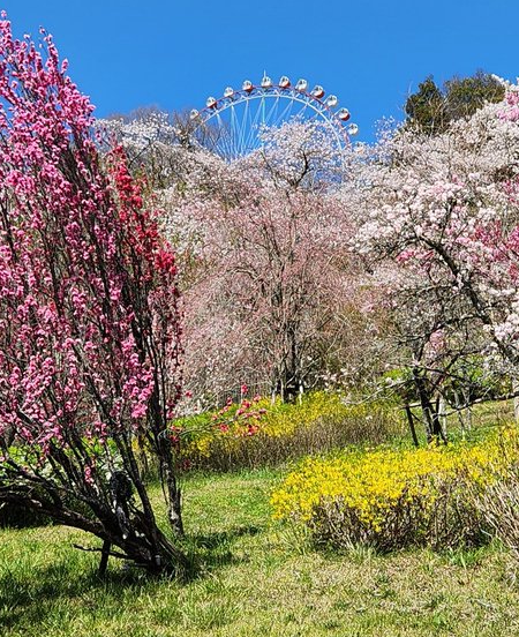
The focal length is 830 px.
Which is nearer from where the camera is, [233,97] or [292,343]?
[292,343]

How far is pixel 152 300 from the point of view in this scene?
942cm

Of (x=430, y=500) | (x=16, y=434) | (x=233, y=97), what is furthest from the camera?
(x=233, y=97)

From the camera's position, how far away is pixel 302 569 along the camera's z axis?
936cm

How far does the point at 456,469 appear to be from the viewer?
983 centimetres

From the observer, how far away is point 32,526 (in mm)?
14170

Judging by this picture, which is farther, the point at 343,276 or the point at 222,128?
the point at 222,128

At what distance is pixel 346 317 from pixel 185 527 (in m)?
13.9

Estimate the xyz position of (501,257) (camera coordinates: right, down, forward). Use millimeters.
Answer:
(5497, -1393, 18706)

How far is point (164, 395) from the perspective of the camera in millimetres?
9990

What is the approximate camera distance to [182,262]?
26874 millimetres

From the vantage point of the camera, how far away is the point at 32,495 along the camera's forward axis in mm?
8434

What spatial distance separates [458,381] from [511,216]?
41.2 feet

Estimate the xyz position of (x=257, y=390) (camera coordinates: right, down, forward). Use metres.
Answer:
(-0.05, 2.23, 26.29)

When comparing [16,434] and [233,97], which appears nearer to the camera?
[16,434]

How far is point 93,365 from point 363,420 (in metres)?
11.6

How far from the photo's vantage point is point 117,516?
8.88 metres

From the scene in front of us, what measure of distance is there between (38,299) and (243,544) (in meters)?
4.55

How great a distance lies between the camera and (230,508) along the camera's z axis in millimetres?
14323

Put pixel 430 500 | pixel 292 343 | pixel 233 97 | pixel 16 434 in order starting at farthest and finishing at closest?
pixel 233 97, pixel 292 343, pixel 430 500, pixel 16 434

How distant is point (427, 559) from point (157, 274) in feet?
14.1

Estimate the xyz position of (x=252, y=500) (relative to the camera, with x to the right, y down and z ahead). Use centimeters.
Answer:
(-13, 316, 1481)

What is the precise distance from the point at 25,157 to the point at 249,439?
11700mm
